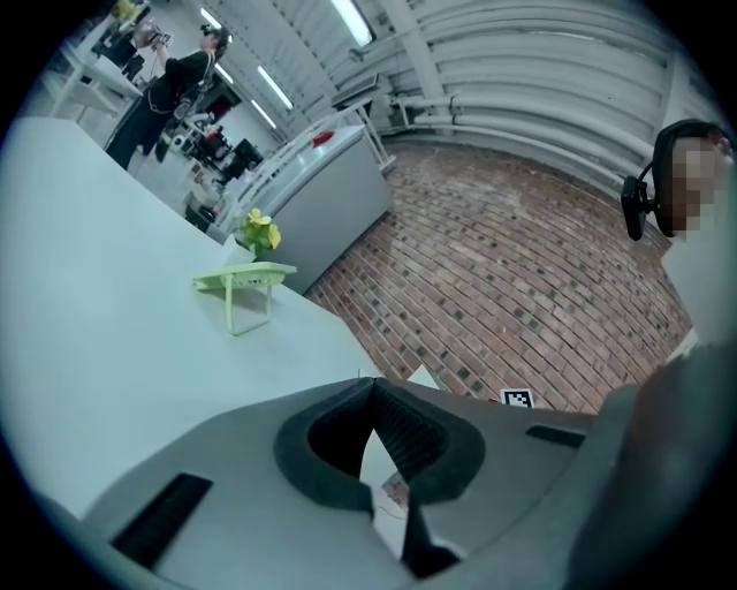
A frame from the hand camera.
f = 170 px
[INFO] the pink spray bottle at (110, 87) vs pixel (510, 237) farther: no pink spray bottle in this image
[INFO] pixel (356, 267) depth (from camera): 116.4 centimeters
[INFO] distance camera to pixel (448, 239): 94.5 centimeters
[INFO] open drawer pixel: no open drawer in this image
